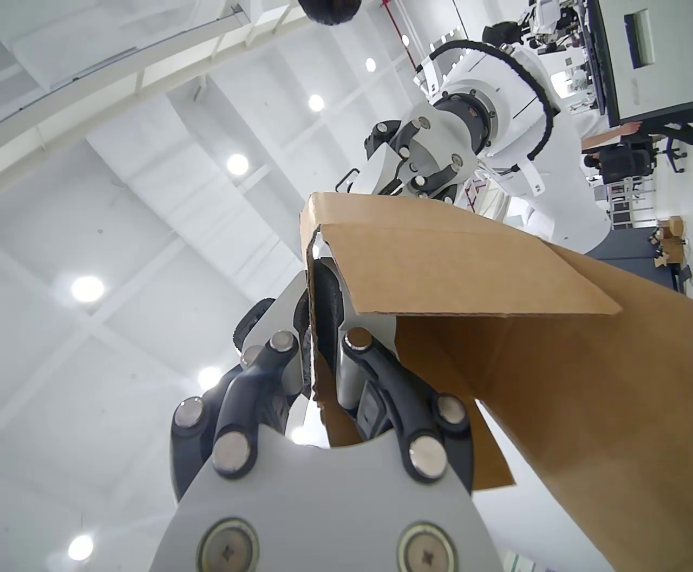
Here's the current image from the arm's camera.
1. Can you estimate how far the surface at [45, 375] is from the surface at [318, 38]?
7.1 m
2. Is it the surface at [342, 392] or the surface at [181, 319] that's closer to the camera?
The surface at [342, 392]
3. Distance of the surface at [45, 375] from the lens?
2.9 m
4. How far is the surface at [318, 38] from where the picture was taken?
4.9 m
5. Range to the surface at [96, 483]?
3.2 m
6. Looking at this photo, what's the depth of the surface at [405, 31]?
5.8 m
